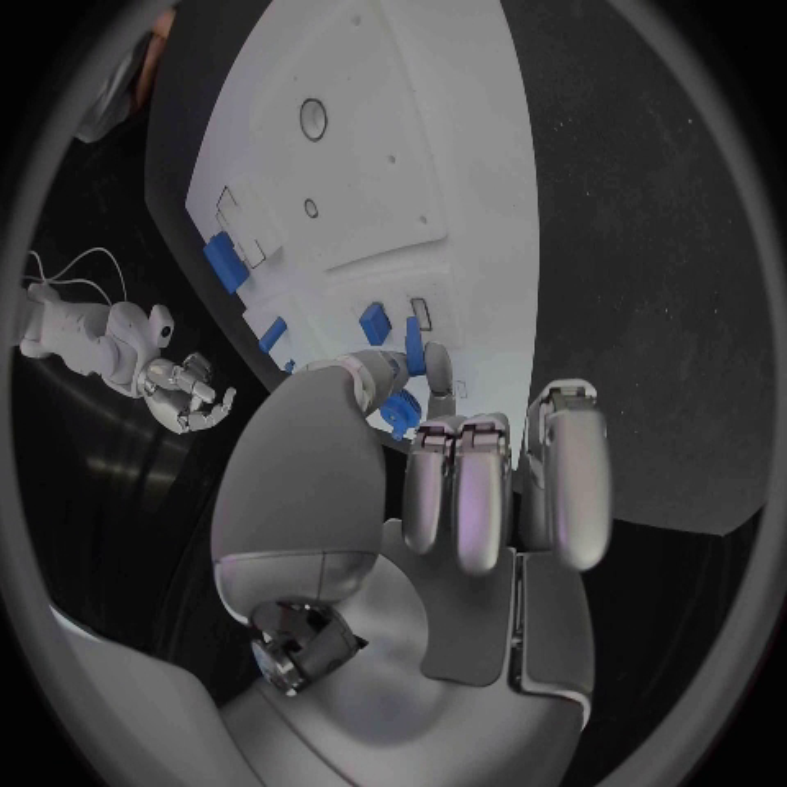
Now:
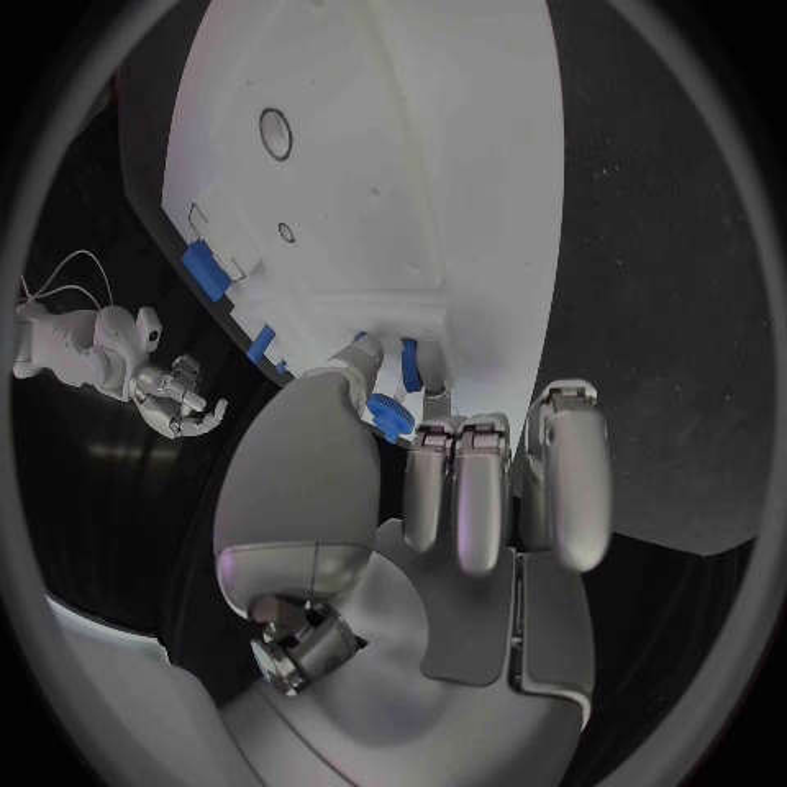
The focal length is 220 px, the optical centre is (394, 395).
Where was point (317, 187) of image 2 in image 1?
[343, 162]
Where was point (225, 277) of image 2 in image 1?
[243, 269]
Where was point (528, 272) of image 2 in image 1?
[516, 215]
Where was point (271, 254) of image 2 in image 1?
[290, 242]
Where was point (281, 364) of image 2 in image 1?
[288, 365]
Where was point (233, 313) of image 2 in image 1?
[245, 314]
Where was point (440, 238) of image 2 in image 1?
[443, 197]
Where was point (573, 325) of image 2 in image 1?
[561, 263]
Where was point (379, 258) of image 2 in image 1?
[393, 219]
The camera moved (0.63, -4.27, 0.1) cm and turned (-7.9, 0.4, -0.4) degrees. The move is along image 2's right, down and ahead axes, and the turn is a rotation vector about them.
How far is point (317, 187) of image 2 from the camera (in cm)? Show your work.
Match in image 1: (343, 162)
Lens distortion: too large to triangulate
Depth ≈ 8.0 cm
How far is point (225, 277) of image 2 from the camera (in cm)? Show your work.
Match in image 1: (243, 269)
Lens distortion: too large to triangulate
Depth ≈ 19.2 cm
